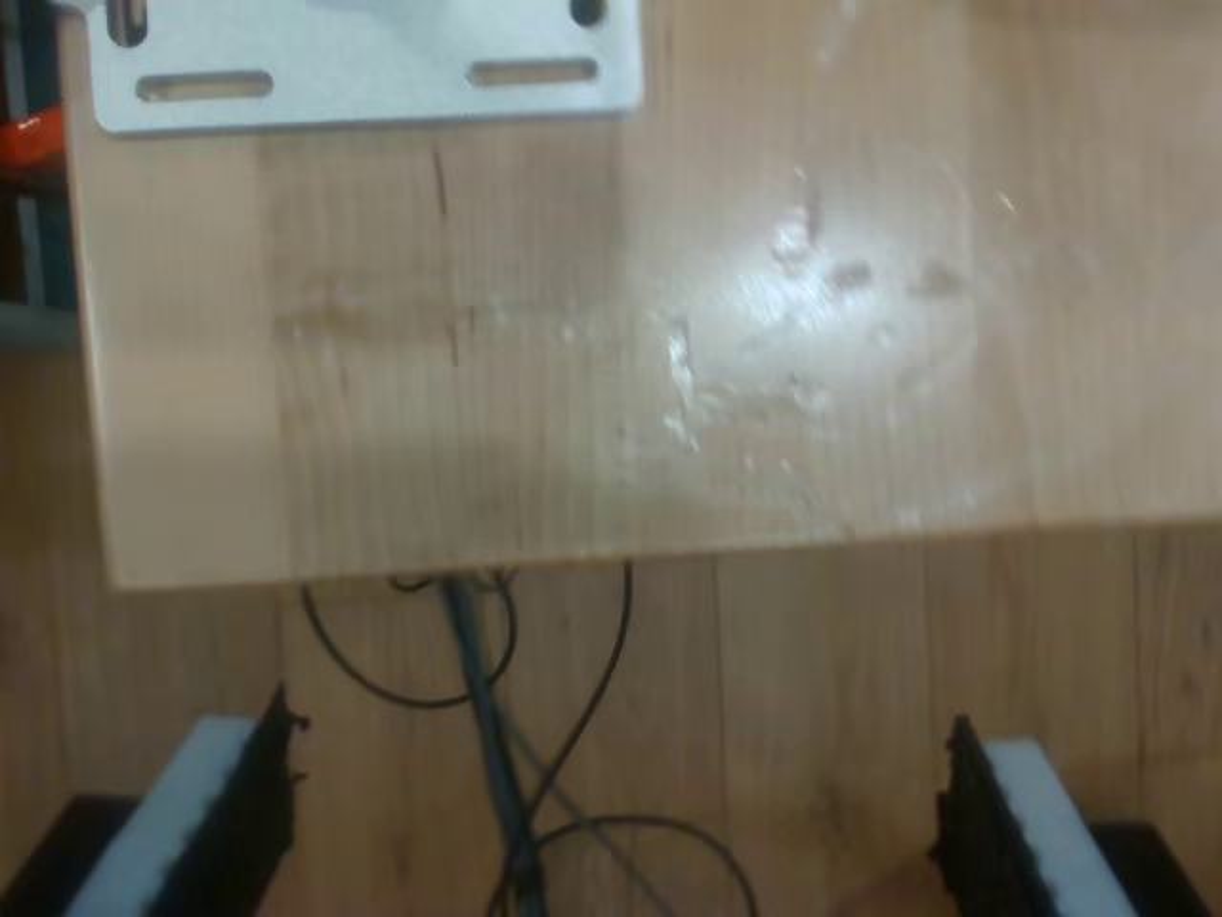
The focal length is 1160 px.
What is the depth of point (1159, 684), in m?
1.175
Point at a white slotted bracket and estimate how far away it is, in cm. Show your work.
Pixel: (365, 65)
Opposite edges: (90, 66), (642, 66)
Span in pixels = 642 - 90 = 552 px
Physical span ≈ 12.5 cm
Depth = focal length * physical span / span in pixels = 1160 * 12.5 / 552 = 26.3 cm
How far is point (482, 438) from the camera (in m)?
0.287
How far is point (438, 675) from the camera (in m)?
1.135
